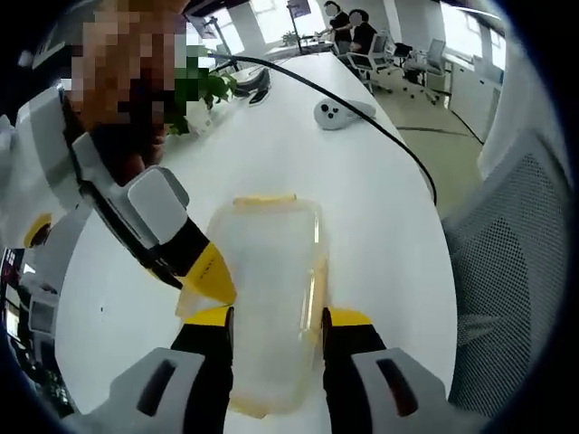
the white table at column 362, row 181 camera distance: 257 millimeters
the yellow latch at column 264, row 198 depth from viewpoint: 282 millimeters
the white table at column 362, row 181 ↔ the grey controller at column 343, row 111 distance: 168 millimeters
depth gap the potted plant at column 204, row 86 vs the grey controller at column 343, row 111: 92 millimeters
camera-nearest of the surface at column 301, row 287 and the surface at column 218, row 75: The surface at column 301, row 287
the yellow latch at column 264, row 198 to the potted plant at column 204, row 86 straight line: 423 millimeters
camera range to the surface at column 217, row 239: 262 millimeters
